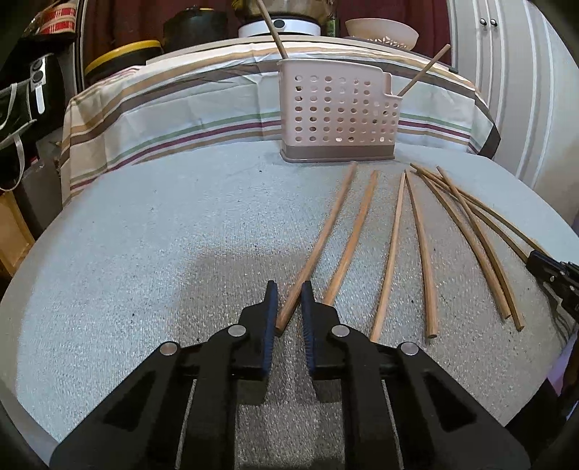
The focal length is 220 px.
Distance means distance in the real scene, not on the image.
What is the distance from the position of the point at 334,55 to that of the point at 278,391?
1.798ft

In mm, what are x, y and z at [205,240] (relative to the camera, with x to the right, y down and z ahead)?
(-68, 6, 170)

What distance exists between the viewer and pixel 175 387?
45 millimetres

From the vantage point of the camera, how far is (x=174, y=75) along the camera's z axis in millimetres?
351

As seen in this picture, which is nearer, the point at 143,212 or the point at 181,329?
the point at 181,329

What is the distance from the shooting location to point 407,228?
177 millimetres

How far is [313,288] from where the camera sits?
0.13 meters

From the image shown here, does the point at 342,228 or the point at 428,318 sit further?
the point at 342,228

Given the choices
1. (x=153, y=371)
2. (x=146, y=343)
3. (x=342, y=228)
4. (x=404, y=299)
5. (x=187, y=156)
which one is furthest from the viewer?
(x=187, y=156)

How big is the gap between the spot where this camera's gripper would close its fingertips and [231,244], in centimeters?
6.3

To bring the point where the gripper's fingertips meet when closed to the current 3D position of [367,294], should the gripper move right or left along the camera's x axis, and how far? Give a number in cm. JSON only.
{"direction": "right", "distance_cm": 4.8}

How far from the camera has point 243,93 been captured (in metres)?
0.41

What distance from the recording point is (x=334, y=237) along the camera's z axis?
0.17 m

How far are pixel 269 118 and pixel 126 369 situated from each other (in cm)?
49.2

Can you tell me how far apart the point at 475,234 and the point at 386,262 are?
121 millimetres

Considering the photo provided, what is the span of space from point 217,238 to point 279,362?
0.11m

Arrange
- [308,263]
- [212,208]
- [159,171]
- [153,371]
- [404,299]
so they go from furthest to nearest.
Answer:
[159,171]
[212,208]
[308,263]
[404,299]
[153,371]

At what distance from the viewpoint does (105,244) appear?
6.61 inches

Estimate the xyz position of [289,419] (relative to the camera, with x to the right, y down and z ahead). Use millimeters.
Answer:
(0, 84, 74)

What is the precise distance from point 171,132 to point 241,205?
38.5 centimetres

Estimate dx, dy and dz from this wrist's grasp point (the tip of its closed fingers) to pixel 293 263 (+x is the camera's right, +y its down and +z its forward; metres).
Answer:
(0.003, -0.015, 0.020)

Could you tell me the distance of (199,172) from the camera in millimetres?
284

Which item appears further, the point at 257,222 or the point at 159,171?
the point at 159,171

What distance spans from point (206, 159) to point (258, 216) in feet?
0.62

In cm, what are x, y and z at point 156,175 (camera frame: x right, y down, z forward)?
(-20.7, -9.1, 29.4)

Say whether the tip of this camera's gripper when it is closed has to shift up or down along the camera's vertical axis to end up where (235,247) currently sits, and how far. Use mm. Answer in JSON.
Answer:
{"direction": "up", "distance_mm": 24}

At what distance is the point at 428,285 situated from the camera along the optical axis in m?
0.12
